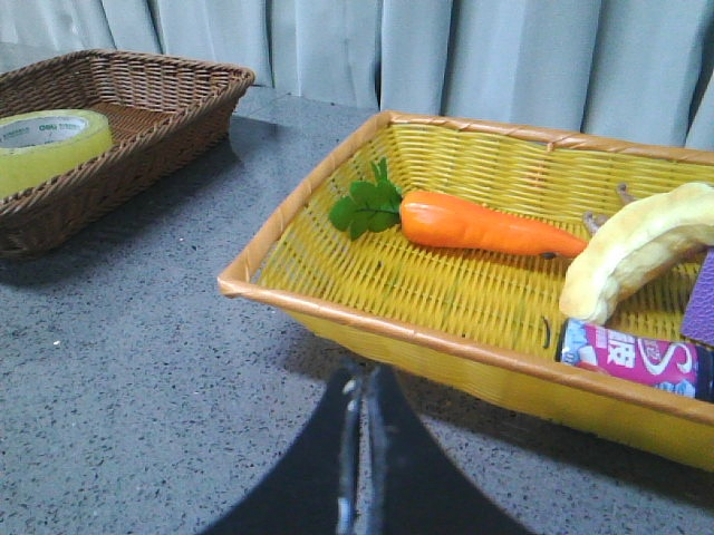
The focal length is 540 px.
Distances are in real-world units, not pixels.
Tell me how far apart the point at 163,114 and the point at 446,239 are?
394mm

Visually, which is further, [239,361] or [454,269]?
[454,269]

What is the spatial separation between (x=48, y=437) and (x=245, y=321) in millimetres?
125

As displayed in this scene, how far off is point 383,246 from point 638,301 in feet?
0.602

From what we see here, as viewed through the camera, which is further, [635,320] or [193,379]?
[635,320]

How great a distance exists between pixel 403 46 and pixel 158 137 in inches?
12.43

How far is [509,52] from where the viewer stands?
60.3 cm

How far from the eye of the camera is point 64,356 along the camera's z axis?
0.332m

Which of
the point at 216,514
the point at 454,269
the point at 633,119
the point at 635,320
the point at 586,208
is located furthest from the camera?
the point at 633,119

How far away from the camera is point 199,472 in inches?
10.65

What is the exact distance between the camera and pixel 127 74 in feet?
2.095

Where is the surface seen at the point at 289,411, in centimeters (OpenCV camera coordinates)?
(-4.0, 8.6, 30.2)

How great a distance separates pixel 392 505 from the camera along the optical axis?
67mm

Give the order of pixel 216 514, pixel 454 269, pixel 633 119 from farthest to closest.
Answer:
pixel 633 119 > pixel 454 269 > pixel 216 514

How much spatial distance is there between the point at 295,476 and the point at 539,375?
0.185 meters

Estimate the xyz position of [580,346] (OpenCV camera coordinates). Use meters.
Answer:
(0.110, 0.045, 0.275)

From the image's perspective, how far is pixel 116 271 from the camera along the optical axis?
15.89 inches

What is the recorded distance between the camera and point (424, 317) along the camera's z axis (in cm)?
35.7

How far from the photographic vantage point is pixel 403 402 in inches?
3.70

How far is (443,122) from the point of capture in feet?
1.595

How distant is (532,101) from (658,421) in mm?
459

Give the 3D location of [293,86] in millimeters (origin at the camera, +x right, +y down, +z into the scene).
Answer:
(-91, -229, 738)

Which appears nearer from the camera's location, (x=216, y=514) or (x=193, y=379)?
(x=216, y=514)
